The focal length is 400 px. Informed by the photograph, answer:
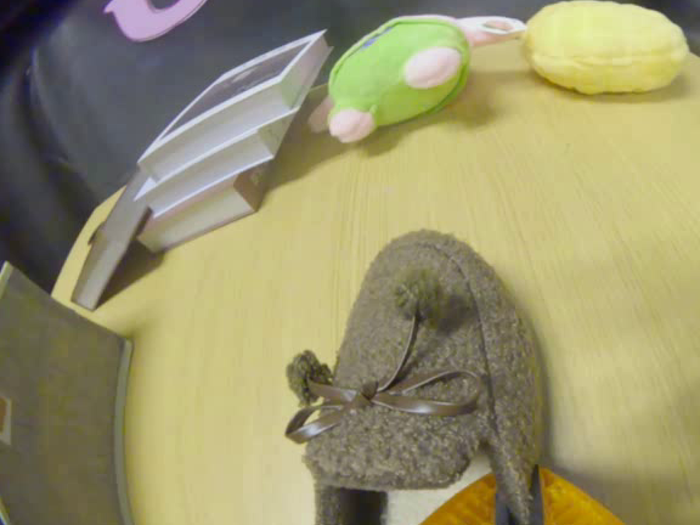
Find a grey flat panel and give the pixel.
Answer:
(56, 424)

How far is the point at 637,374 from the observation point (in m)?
0.155

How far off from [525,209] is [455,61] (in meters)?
0.163

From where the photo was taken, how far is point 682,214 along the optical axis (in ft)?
0.641

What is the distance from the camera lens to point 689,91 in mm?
268

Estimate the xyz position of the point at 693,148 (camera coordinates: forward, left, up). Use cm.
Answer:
(22.3, -25.6, 12.4)

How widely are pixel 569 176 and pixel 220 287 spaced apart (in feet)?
0.997

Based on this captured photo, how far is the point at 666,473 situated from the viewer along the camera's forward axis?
117mm

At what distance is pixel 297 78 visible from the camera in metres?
0.365

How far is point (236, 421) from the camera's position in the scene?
25.8 centimetres

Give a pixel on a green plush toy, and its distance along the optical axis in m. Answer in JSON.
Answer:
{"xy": [400, 72], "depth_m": 0.311}

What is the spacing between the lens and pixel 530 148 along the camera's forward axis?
29.2 centimetres

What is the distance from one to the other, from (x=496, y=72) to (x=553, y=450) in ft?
1.477

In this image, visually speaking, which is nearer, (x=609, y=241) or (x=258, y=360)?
(x=609, y=241)

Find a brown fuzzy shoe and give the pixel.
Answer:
[418, 357]

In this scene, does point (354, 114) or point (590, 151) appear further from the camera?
point (354, 114)

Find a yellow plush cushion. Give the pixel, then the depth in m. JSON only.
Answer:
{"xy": [604, 48], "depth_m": 0.259}

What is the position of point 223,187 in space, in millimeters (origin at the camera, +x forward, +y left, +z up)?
(377, 132, 85)

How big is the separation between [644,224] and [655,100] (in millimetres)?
197

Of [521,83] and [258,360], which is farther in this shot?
[521,83]

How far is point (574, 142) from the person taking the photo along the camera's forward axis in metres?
0.277
